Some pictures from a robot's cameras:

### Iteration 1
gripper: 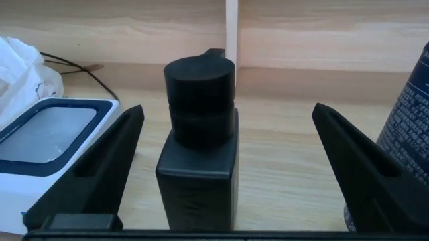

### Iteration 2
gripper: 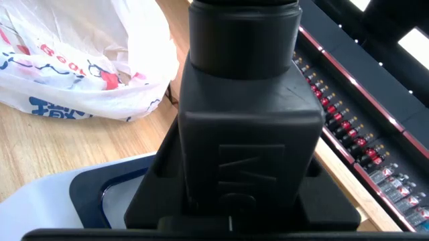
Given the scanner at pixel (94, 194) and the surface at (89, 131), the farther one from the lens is the surface at (89, 131).
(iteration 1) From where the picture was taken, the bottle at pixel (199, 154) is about 10 centimeters away.
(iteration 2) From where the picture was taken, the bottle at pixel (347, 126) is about 170 centimeters away.
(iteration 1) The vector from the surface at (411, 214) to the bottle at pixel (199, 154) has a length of 7 centimeters.
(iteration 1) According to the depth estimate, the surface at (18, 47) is 37 centimeters from the camera.
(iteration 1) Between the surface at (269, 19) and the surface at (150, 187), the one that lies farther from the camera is the surface at (269, 19).
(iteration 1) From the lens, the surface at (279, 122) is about 30 centimeters away.
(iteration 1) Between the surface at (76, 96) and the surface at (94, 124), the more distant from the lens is the surface at (76, 96).
